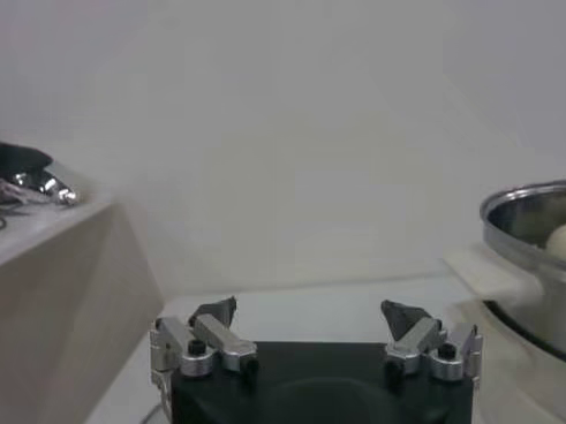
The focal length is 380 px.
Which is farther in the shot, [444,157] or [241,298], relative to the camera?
[241,298]

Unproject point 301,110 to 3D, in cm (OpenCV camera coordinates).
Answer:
(3.1, -16.6, 61.9)

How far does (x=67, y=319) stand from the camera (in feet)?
2.539

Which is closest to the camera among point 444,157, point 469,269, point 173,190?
point 469,269

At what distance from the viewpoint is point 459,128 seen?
1.965 ft

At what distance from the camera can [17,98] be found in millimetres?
653

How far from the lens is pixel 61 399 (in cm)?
83.3

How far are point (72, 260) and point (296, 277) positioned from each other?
43.1cm

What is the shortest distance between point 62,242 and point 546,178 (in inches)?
34.13

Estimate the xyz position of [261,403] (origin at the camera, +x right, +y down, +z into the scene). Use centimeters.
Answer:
(-0.7, 6.6, 13.0)

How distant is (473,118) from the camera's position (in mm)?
591

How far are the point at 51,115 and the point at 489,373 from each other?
2.425ft

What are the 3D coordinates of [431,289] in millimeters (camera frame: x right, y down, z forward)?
(252, 132, 631)

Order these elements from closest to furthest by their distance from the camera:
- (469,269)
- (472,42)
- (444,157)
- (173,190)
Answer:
(469,269) < (472,42) < (444,157) < (173,190)

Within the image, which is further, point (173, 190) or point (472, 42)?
point (173, 190)

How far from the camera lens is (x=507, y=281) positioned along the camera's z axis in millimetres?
268

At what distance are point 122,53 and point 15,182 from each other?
0.868 ft

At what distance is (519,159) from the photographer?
60.4 cm

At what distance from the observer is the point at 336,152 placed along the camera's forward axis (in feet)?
2.078

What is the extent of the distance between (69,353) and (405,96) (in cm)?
82.1

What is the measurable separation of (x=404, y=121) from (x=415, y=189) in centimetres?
11.6

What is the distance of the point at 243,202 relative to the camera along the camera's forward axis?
0.672 metres

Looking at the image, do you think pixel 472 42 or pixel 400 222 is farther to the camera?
pixel 400 222
